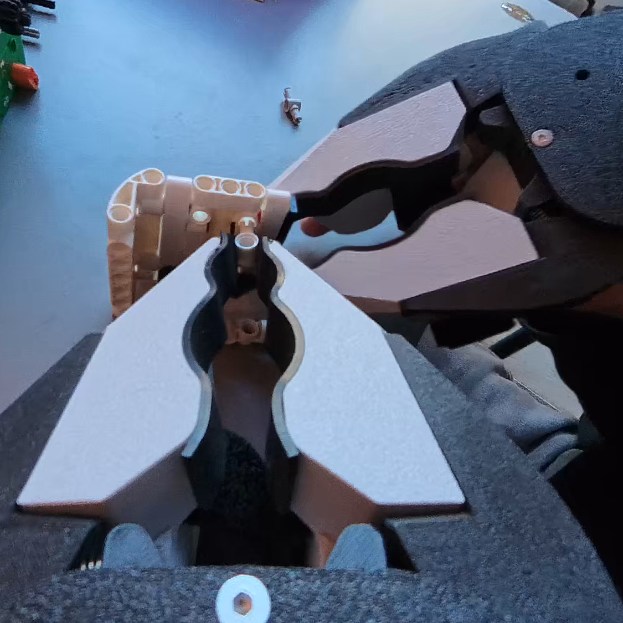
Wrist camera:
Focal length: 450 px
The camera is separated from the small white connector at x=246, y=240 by 0.14 m.
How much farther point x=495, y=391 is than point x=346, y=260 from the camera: 0.23 m.
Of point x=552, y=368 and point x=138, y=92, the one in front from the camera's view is point x=138, y=92.
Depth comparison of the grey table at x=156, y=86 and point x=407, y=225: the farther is the grey table at x=156, y=86.
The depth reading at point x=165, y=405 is 0.08 m.
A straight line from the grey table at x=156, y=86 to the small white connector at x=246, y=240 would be 0.15 m long.
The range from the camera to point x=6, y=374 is 0.14 m.
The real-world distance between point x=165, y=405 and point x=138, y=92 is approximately 0.21 m.
